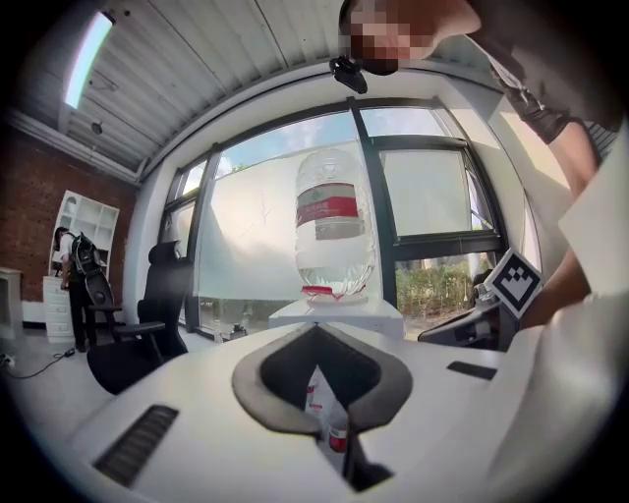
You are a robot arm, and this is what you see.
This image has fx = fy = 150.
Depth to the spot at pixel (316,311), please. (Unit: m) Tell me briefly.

The distance between the lens and the spot at pixel (316,311) is 0.314m.

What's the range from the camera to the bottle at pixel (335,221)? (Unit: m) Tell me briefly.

The bottle at pixel (335,221) has a depth from the camera of 0.364m.

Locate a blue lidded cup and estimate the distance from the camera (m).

This image doesn't seem to have a blue lidded cup in it.

